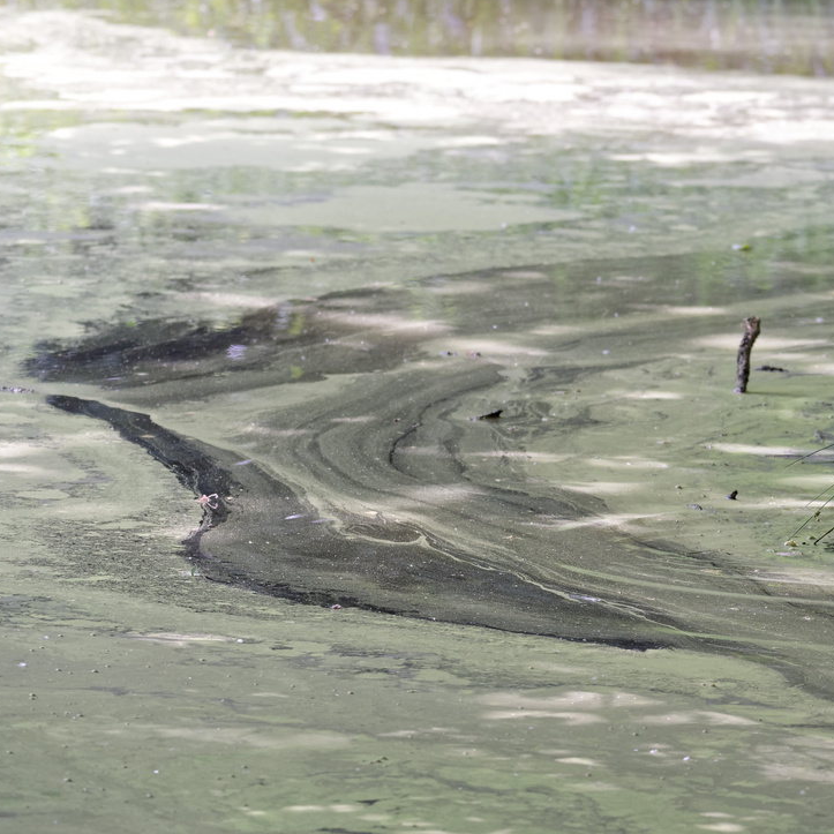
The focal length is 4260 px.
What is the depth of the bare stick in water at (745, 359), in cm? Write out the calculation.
Edge pixels: (754, 316), (737, 392)
True span: about 18.2 cm
Span in the image = sqrt((754 - 737)^2 + (392 - 316)^2) = 78 px
Distance from the camera = focal length * true span / span in the image = 4260 * 18.2 / 78 = 994.0 cm
